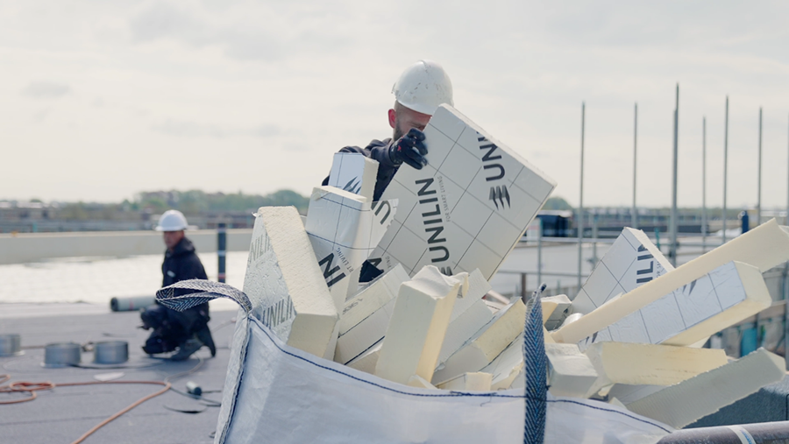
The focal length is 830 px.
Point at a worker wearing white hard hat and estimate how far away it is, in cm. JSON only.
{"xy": [406, 129], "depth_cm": 360.0}
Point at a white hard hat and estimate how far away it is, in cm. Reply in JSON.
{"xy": [423, 88], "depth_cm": 352.2}
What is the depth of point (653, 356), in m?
2.25
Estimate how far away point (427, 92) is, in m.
3.53
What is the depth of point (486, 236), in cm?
305.5
